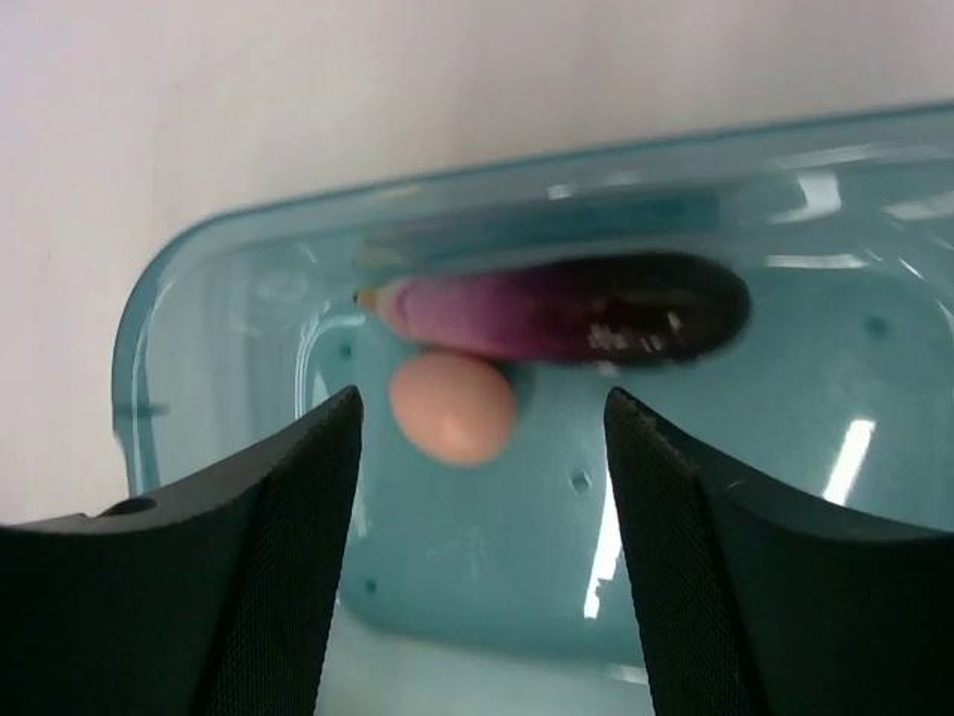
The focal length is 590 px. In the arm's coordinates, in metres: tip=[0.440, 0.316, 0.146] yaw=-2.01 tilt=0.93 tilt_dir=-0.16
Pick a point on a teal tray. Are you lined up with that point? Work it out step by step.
Teal tray: at (492, 567)
Spot straight below the gripper: (577, 396)
Offset right in the image ≈ -0.045 m
Offset up in the image ≈ -0.086 m
Image right, in the arm's axes = (cos(yaw), sin(yaw)) = (cos(-2.01), sin(-2.01)) = (-0.425, -0.905)
Image up, in the arm's axes = (-sin(yaw), cos(yaw)) = (0.905, -0.425)
Move = offset right × image right + offset up × image up = -0.045 × (-0.425, -0.905) + (-0.086) × (0.905, -0.425) = (-0.059, 0.077) m
Target = tip + move = (0.440, 0.316) + (-0.059, 0.077) = (0.381, 0.393) m
Distance to move = √((-0.059)² + 0.077²) = 0.097 m
Lined up (within 0.02 m)? 0.097 ≥ 0.02, so no
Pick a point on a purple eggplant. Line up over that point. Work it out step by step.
Purple eggplant: at (567, 312)
Spot straight below the gripper: (577, 396)
Offset right in the image ≈ 0.006 m
Offset up in the image ≈ 0.035 m
Image right, in the arm's axes = (cos(yaw), sin(yaw)) = (cos(-2.01), sin(-2.01)) = (-0.425, -0.905)
Image up, in the arm's axes = (-sin(yaw), cos(yaw)) = (0.905, -0.425)
Move = offset right × image right + offset up × image up = 0.006 × (-0.425, -0.905) + 0.035 × (0.905, -0.425) = (0.029, -0.020) m
Target = tip + move = (0.440, 0.316) + (0.029, -0.020) = (0.469, 0.296) m
Distance to move = √(0.029² + (-0.020)²) = 0.035 m
Already lined up (within 0.02 m)? 0.035 ≥ 0.02, so no
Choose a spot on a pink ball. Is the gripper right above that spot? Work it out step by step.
Pink ball: at (450, 404)
Spot straight below the gripper: (577, 396)
Offset right in the image ≈ -0.045 m
Offset up in the image ≈ -0.001 m
Image right, in the arm's axes = (cos(yaw), sin(yaw)) = (cos(-2.01), sin(-2.01)) = (-0.425, -0.905)
Image up, in the arm's axes = (-sin(yaw), cos(yaw)) = (0.905, -0.425)
Move = offset right × image right + offset up × image up = -0.045 × (-0.425, -0.905) + (-0.001) × (0.905, -0.425) = (0.018, 0.041) m
Target = tip + move = (0.440, 0.316) + (0.018, 0.041) = (0.458, 0.357) m
Distance to move = √(0.018² + 0.041²) = 0.045 m
Lined up (within 0.02 m)? 0.045 ≥ 0.02, so no
